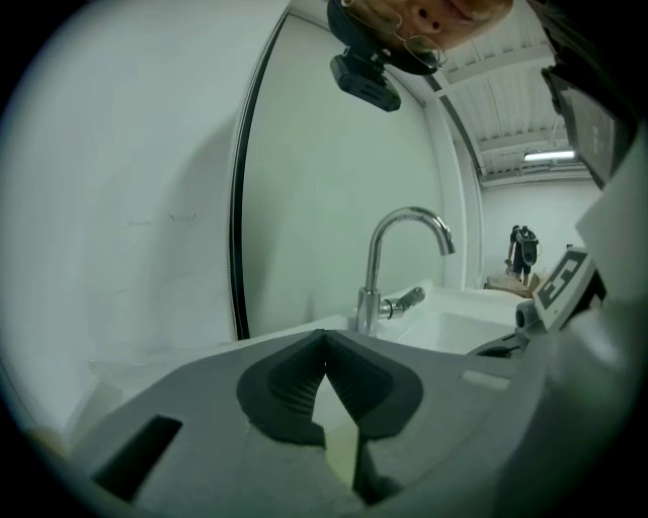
The photo places the surface at (282, 227) at a depth of 16 inches.
Seen from the camera, the faucet at (369, 308) lies at a depth of 11 inches.
In the real scene, the surface at (323, 233) and the surface at (259, 201) are separated by 8 inches, point to point.
Measured from the camera, the surface at (259, 201) is 15 inches away.
Of the surface at (417, 336) and the surface at (332, 159), nearest the camera position is the surface at (417, 336).
The z-distance from the camera to the surface at (323, 233) is 19 inches.
